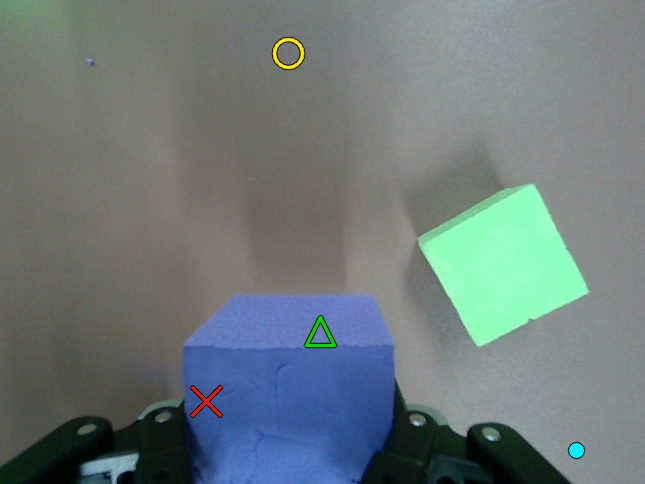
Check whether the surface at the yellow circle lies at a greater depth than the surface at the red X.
Yes.
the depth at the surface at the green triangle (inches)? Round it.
5 in.
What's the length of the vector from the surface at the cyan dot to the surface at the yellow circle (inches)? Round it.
13 in.
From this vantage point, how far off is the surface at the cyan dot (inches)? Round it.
10 in.
